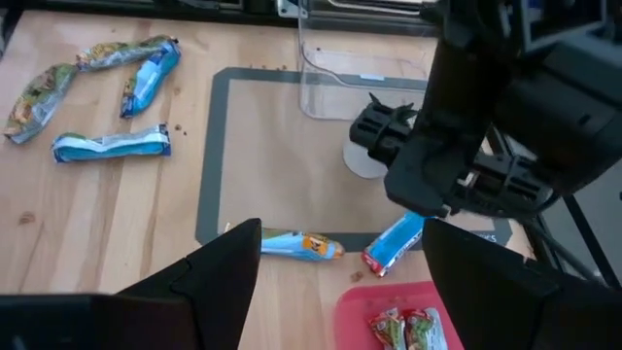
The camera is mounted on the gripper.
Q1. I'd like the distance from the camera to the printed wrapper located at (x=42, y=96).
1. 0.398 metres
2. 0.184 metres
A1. 1.

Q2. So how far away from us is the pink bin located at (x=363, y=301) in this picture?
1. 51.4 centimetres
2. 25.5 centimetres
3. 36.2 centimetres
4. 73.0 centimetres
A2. 3.

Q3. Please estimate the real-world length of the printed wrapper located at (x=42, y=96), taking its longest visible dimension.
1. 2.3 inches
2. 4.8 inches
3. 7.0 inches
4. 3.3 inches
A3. 2.

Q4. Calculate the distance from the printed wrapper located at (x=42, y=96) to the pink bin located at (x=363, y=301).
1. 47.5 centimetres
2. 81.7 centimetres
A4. 1.

